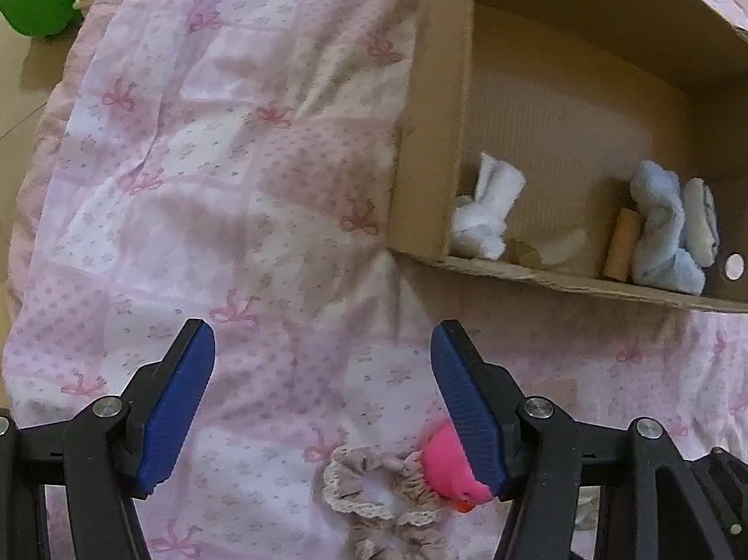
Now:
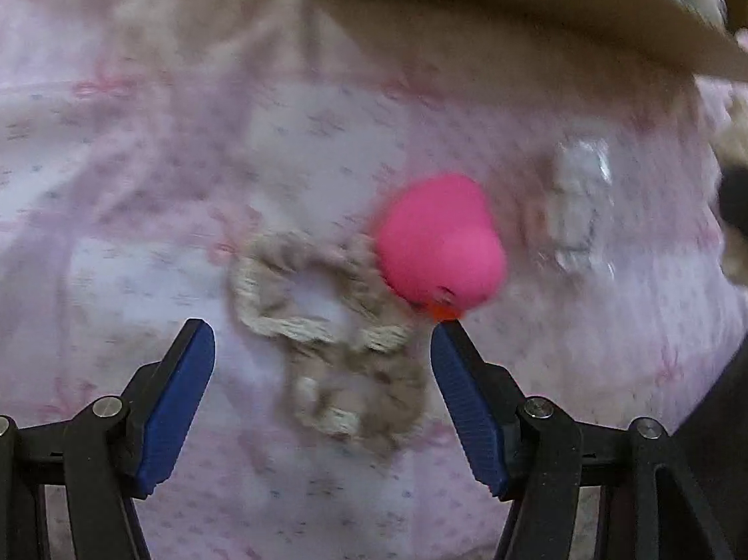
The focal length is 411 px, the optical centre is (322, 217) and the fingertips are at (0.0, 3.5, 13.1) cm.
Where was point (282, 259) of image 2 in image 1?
[360, 465]
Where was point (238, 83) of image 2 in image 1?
[341, 338]
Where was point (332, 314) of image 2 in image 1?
[387, 501]
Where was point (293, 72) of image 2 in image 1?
[382, 335]
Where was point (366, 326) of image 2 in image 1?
[409, 510]
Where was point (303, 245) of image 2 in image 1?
[375, 458]
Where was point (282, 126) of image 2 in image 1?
[369, 374]
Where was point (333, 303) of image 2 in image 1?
[389, 494]
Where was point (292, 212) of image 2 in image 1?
[368, 432]
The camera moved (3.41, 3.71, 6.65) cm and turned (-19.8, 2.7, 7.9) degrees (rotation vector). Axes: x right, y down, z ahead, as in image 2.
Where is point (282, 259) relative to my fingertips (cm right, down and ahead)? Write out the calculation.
Same point in image 1: (360, 465)
Lens distortion: too large to triangulate
Estimated depth ≈ 13.7 cm
Right of the camera = (x − centre x) × depth / focal length = (282 − 322) × 13.7 / 411 = -1.3 cm
Down from the camera = (y − centre y) × depth / focal length = (259 − 217) × 13.7 / 411 = 1.4 cm
From the fingertips = (right, down, depth) − fingertips = (-1.3, 1.4, 13.7) − (0.0, 3.5, 13.1) = (-1.3, -2.1, 0.6) cm
Between the fingers? no
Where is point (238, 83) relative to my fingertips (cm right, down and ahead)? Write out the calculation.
Same point in image 1: (341, 338)
Lens distortion: too large to triangulate
Estimated depth ≈ 14.2 cm
Right of the camera ≈ -3.1 cm
Down from the camera ≈ -4.9 cm
From the fingertips = (right, down, depth) − fingertips = (-3.1, -4.9, 14.2) − (0.0, 3.5, 13.1) = (-3.1, -8.4, 1.1) cm
Between the fingers? no
